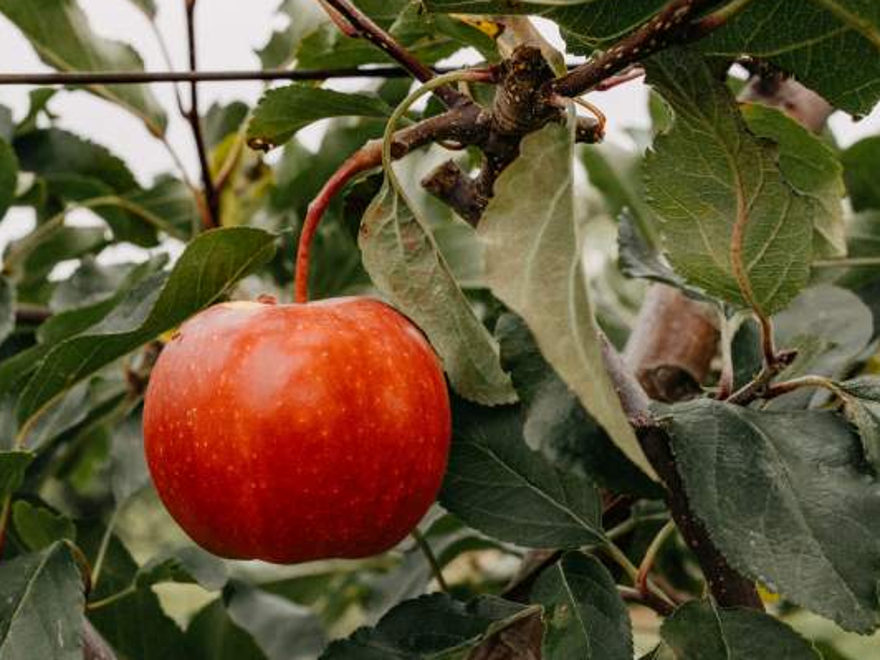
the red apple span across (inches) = 3
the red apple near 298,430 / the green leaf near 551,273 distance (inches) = 4
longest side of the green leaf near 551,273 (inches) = 3
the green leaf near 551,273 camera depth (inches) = 16
